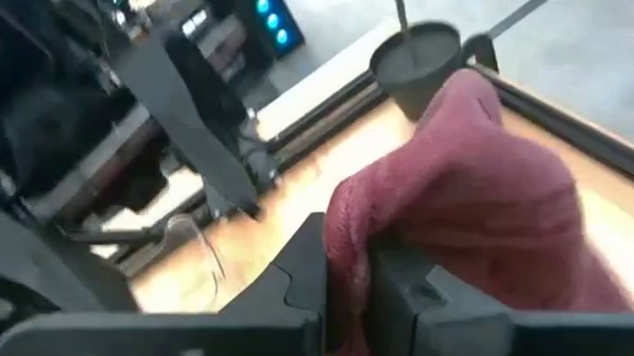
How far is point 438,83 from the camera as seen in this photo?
21.06 inches

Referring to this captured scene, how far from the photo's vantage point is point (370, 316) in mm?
89

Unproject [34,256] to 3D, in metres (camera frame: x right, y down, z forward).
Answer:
(-0.102, 0.028, 0.139)

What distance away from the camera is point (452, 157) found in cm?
9.1

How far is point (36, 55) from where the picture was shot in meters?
0.147

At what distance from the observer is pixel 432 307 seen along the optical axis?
0.061 metres

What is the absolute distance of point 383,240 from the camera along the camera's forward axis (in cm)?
8.7

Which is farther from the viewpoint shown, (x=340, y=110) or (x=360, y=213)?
(x=340, y=110)

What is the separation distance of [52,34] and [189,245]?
573mm

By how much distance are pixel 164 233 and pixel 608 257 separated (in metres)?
0.619

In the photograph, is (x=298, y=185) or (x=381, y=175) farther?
(x=298, y=185)

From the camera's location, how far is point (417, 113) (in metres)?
0.597

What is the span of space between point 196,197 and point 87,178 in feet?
1.911

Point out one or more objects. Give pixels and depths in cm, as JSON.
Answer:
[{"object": "maroon hat", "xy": [345, 239], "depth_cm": 8.4}]

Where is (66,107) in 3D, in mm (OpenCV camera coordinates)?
(-97, -27, 149)

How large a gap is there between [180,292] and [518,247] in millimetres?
605

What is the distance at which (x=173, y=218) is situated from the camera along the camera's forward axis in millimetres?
699

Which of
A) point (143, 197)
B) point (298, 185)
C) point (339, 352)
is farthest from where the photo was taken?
point (298, 185)
